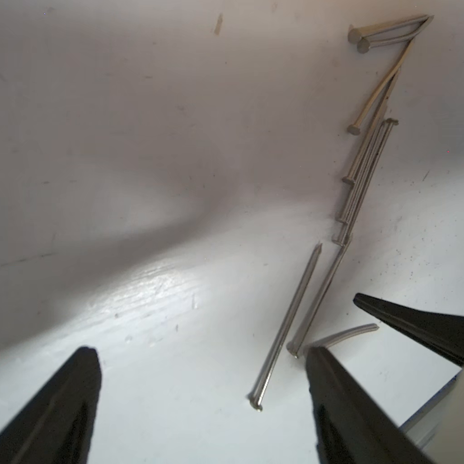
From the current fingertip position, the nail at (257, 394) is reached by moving 2.7 cm to the right, 7.7 cm down and 3.6 cm forward.
